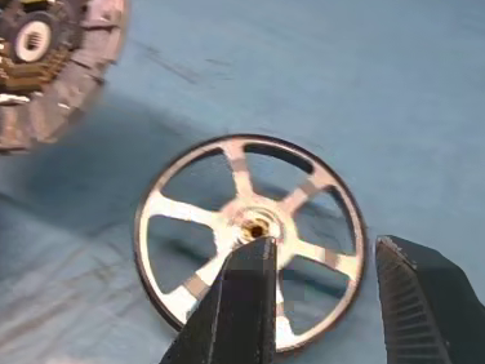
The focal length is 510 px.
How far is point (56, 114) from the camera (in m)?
0.177
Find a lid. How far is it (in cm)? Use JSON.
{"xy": [36, 23], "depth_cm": 19.6}
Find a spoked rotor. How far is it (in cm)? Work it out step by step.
Location: (252, 216)
Edge pixels: (136, 213), (364, 265)
Apparent size = √((364 − 136)² + (265 − 213)²) = 234 px
True size ≈ 8.7 cm
Depth = focal length × true size ÷ apparent size = 510 × 8.7 ÷ 234 = 19.0 cm
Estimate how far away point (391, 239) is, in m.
0.099
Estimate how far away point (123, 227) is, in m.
0.211
